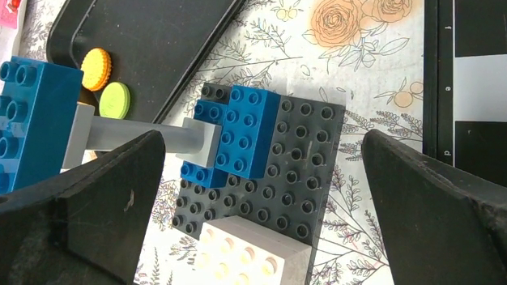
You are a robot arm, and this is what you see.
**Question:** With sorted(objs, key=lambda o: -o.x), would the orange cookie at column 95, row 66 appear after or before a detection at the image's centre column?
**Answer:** after

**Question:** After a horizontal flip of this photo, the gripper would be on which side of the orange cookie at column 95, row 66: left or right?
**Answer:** left

